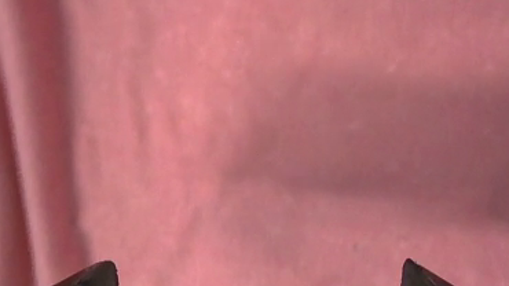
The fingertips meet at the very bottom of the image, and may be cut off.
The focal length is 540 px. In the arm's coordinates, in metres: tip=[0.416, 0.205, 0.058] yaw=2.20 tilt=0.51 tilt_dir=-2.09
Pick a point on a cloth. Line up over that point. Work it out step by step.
Cloth: at (253, 94)
Where the gripper would land: (289, 214)
Offset right in the image ~ -0.012 m
Offset up in the image ~ 0.041 m
Image right, in the arm's axes = (cos(yaw), sin(yaw)) = (cos(2.20), sin(2.20)) = (-0.589, 0.808)
Image up, in the arm's axes = (-sin(yaw), cos(yaw)) = (-0.808, -0.589)
Move = offset right * image right + offset up * image up = -0.012 * (-0.589, 0.808) + 0.041 * (-0.808, -0.589) = (-0.026, -0.034) m
Target = tip + move = (0.416, 0.205) + (-0.026, -0.034) = (0.390, 0.171) m
Length of the move = sqrt((-0.026)**2 + (-0.034)**2) = 0.043 m
Lined up before the move (within 0.02 m)? 0.043 >= 0.02, so no
